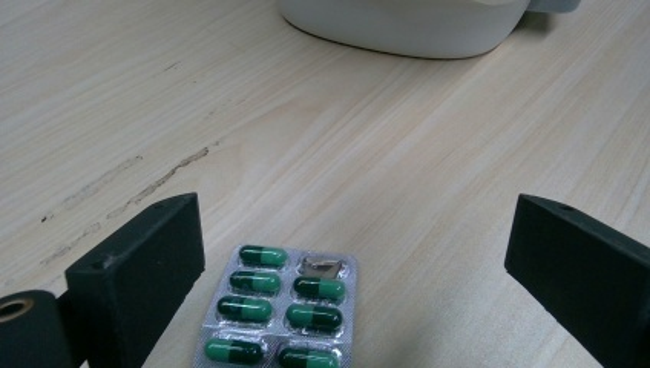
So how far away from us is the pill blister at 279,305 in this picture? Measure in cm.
13.1 centimetres
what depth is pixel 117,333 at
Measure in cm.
6.1 centimetres
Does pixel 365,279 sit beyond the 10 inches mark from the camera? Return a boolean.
false
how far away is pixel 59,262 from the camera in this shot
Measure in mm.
154 millimetres
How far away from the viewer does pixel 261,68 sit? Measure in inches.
8.8 inches
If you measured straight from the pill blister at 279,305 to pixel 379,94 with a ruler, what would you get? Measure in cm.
13.8 centimetres
